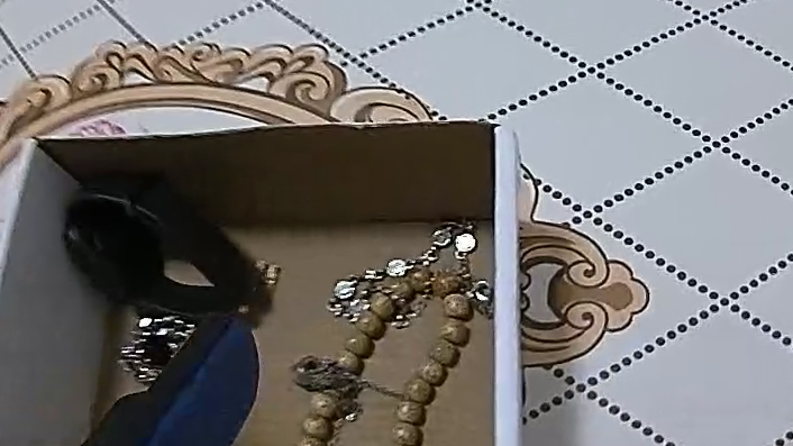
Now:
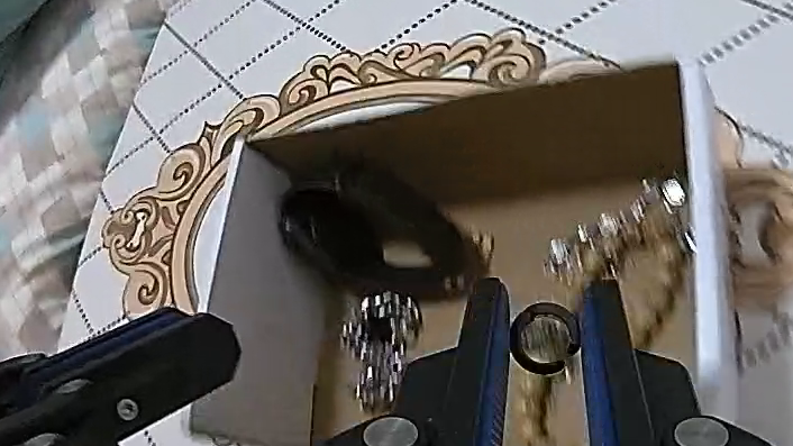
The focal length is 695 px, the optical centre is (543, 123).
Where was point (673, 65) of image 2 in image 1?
[487, 128]
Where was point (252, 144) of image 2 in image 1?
[41, 142]
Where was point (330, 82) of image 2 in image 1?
[124, 73]
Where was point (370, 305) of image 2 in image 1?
[149, 324]
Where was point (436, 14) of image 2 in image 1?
[239, 16]
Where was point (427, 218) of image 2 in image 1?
[211, 240]
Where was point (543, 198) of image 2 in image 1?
[333, 234]
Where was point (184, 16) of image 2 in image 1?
out of view
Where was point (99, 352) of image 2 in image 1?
moved
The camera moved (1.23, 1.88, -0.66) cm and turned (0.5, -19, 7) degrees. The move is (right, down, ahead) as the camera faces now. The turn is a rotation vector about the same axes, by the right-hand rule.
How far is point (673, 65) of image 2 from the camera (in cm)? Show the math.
Same point in image 1: (487, 128)
Lens distortion: small
Without the rotation = (487, 128) rotated by (-0.5, 19, -7) degrees = (722, 127)
Disparity in y = 127 − 65 = 62 px
Pixels from centre = 127 − 123 = 4 px
Depth = (focal length × move down − pixels from centre × move ahead) / disparity = (695 × 1.88 − 4 × (-0.66)) / 62 = (1306.6 − (-2.64)) / 62 = 1309.24 / 62 = 21.1 cm
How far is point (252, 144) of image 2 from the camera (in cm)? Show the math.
Same point in image 1: (41, 142)
Lens distortion: too large to triangulate
Depth by eye ≈ 25.9 cm
